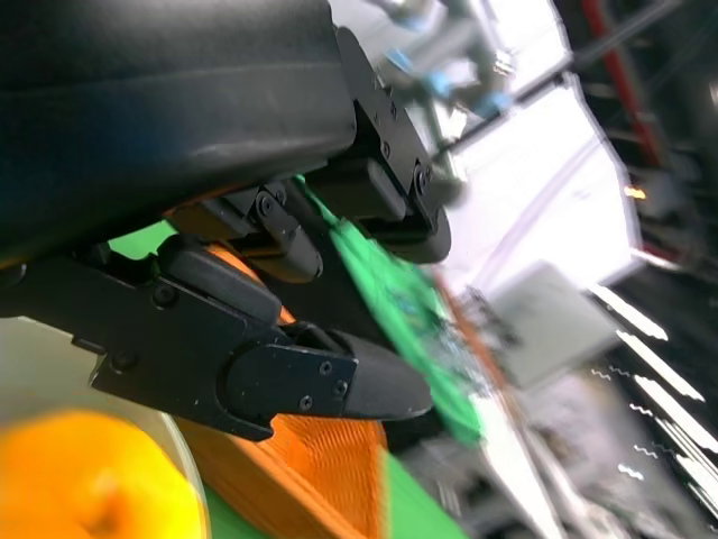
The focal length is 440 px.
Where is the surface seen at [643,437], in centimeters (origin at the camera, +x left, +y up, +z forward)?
(-295.7, -178.2, 464.9)

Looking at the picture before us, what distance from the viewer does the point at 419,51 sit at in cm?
152.6

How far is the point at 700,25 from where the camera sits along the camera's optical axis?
262.9cm

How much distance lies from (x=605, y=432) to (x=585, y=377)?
25.56 inches

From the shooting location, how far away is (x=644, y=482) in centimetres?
449.1

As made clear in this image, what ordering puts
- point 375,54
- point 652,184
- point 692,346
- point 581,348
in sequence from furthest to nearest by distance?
point 692,346, point 652,184, point 375,54, point 581,348

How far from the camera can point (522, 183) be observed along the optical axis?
6.678ft

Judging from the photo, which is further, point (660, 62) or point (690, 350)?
point (690, 350)

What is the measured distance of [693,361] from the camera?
449.0cm

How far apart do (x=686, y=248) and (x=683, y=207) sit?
1.670ft

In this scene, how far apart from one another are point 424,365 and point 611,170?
62.14 inches

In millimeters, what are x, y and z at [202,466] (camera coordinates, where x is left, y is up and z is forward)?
(137, -164, 365)

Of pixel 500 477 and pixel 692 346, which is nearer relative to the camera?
pixel 500 477

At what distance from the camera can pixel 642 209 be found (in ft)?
13.104

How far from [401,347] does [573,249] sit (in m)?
1.505

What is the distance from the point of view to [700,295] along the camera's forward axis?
4.313 meters

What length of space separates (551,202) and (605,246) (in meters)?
0.378

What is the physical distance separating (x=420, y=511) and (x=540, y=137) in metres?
1.748

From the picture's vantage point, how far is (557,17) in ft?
5.653

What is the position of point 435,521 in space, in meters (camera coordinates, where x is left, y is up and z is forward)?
(-0.117, -0.425, 0.740)

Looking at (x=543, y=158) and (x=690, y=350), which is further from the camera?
(x=690, y=350)

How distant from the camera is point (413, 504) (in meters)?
0.702

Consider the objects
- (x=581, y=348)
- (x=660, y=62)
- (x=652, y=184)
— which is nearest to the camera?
(x=581, y=348)
